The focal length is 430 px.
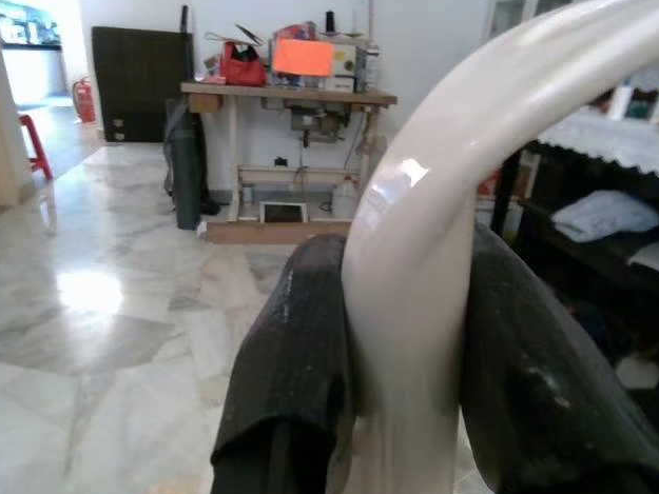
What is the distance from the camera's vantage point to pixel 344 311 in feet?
0.22

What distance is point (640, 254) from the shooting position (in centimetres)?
102.4

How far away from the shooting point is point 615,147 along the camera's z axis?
1.19 m

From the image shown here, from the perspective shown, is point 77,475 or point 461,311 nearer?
point 461,311

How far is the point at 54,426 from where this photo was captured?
1015 mm

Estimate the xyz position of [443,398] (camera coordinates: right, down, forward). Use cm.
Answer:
(2.0, 2.6, 7.3)

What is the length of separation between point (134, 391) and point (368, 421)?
48.21 inches

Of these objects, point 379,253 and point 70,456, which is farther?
point 70,456

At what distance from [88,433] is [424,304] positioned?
118.6 centimetres

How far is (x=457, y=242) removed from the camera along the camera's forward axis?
2.41 inches

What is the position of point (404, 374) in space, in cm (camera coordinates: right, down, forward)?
(1.2, 2.1, 6.9)

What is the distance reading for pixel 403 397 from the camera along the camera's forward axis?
0.07m

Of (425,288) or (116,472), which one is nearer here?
(425,288)

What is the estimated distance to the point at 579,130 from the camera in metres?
1.30

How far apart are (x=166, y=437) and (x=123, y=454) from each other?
9.1 centimetres

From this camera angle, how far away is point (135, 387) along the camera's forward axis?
1137mm

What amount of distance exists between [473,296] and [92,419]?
1.21 m
